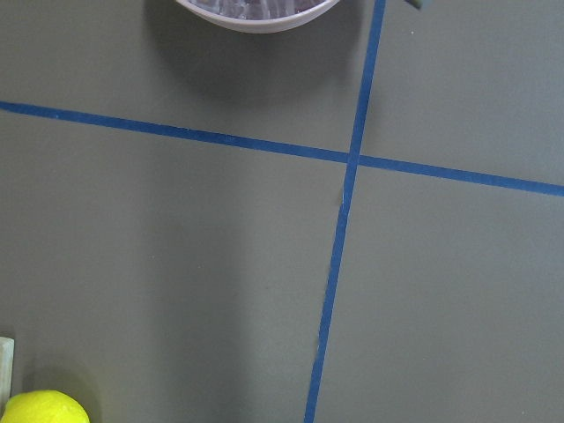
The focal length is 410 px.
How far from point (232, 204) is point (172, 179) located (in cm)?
6.3

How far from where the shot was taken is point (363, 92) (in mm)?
384

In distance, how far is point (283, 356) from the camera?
407 millimetres

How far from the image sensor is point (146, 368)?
16.11 inches

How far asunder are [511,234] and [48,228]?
0.451 metres

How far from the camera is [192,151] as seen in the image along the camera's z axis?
0.391m

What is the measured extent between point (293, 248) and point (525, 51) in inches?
11.30

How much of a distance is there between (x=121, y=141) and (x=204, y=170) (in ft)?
0.275

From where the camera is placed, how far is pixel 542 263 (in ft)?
1.301

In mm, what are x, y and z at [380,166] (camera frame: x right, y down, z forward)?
(93, -42, 390)

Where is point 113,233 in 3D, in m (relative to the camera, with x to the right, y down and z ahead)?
(-0.166, 0.022, 0.398)

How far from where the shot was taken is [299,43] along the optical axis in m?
0.381

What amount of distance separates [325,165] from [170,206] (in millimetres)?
155

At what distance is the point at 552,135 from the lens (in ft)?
1.267

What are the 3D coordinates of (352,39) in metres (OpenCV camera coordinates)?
(0.064, -0.160, 0.380)

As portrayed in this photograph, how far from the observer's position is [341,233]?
396 millimetres

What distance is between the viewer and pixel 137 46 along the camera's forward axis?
38.3cm

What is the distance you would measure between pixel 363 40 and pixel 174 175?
219 mm
